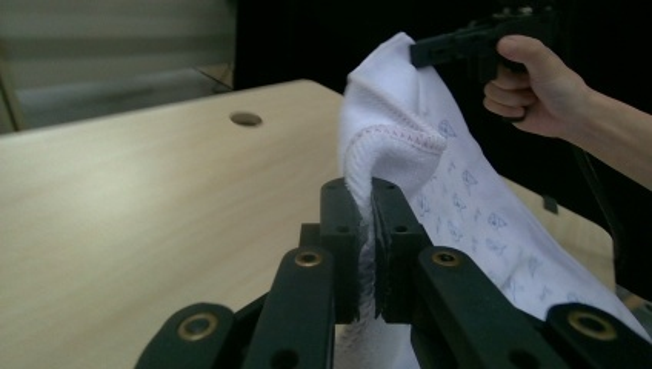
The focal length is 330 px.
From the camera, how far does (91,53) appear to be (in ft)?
4.264

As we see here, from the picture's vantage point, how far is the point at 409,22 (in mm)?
1112

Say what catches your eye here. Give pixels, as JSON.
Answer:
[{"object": "stitched hem", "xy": [395, 145]}]

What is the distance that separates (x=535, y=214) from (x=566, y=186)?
2.095 ft

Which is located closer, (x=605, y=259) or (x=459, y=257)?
(x=459, y=257)

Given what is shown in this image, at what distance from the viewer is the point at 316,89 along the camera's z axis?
682mm

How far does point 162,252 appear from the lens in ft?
0.938

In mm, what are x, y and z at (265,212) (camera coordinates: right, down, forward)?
(-65, 30, 357)

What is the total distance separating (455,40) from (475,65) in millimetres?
32

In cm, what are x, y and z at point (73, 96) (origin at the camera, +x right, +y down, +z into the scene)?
(-124.4, -43.6, 162.6)

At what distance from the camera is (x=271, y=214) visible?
35.6 cm

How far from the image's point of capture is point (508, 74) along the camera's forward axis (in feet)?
1.024

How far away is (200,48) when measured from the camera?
66.78 inches

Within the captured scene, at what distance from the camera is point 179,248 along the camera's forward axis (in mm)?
294

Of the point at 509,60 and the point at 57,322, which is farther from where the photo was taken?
the point at 509,60

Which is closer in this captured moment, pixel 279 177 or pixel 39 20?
pixel 279 177

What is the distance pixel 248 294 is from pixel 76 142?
28.1 centimetres

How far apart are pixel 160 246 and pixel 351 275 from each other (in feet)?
0.862
